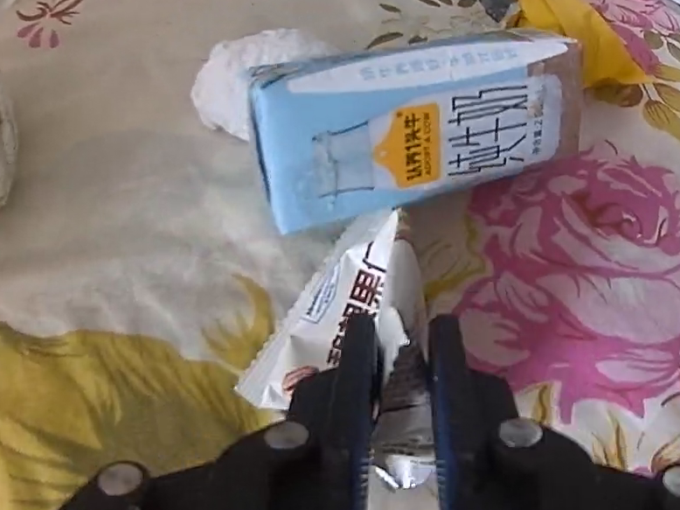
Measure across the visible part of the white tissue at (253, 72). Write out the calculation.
True size ≈ 5.1 cm
Endpoints: (203, 124), (297, 28)
Apparent size = √((297 - 203)² + (124 - 28)²) = 134 px
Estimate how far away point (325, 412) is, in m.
0.084
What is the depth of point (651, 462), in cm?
16.5
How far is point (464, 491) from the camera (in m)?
0.069
